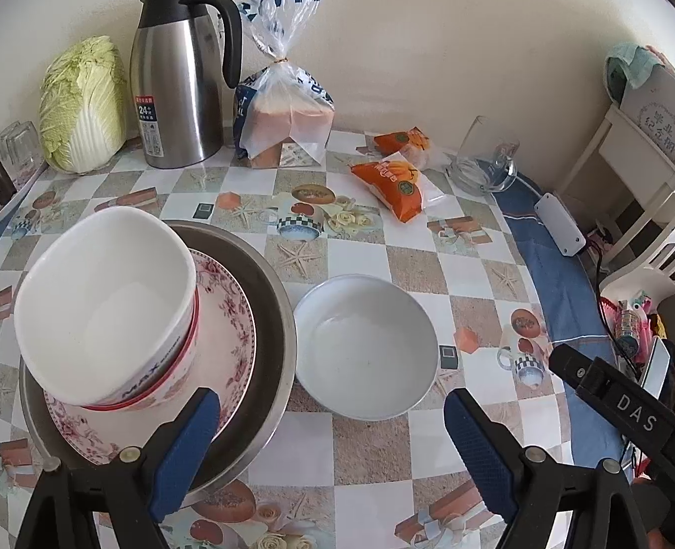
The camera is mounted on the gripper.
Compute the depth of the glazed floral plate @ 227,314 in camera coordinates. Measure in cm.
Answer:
Close to 21.9 centimetres.
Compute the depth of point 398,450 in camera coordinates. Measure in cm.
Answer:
Close to 21.8 centimetres.
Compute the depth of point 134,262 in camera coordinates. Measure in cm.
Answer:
Close to 16.7 centimetres.
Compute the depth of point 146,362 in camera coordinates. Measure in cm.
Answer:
Close to 10.9 centimetres.
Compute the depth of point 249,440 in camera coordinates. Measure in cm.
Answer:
Close to 15.3 centimetres.
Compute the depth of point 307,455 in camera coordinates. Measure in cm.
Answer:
Close to 20.4 centimetres.
